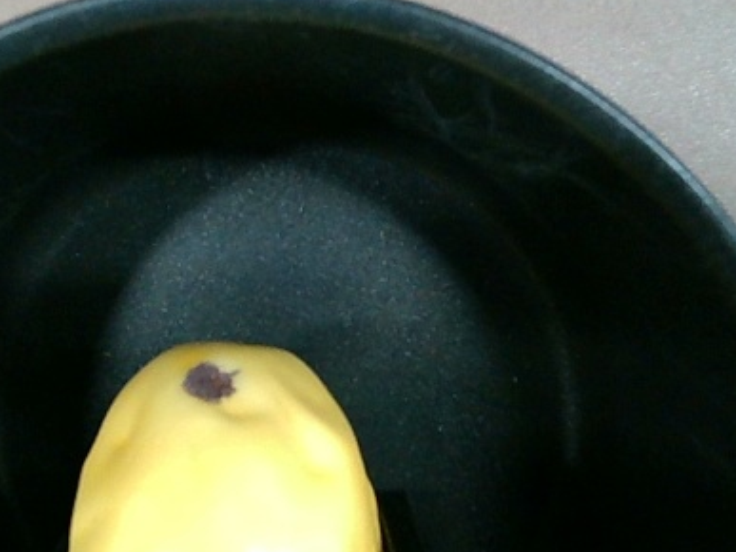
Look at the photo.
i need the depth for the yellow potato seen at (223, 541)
Looks like 11.1 cm.
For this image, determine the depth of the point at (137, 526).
11.2 cm or so.
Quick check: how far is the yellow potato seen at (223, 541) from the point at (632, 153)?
approx 8.1 cm
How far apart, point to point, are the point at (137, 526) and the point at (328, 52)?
Roughly 7.8 cm.
